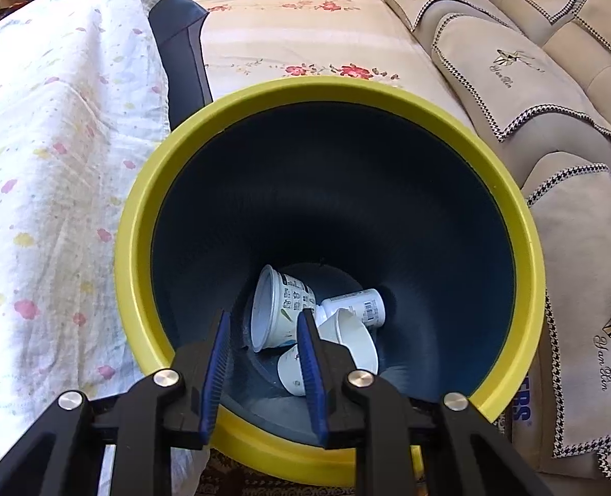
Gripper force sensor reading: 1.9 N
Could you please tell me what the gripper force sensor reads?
The gripper force sensor reads 1.9 N.
how much further back is the point at [258, 21] compared to the point at [212, 281]
I need it in mm. Just the number.
939
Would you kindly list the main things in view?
There is a dark bin with a yellow rim holding two white cups and a small white bottle or tube, along with black gripper jaws, a spotted white cloth and beige floral-patterned upholstery.
Guess how far the yellow-rimmed bin @ [142, 213] is from the lens. I need it in mm. Just the number.
140
Which object, the point at [501, 57] or the point at [96, 211], has more distance to the camera?
point at [501, 57]
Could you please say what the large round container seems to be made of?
It seems to be made of plastic.
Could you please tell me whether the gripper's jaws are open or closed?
They are open.
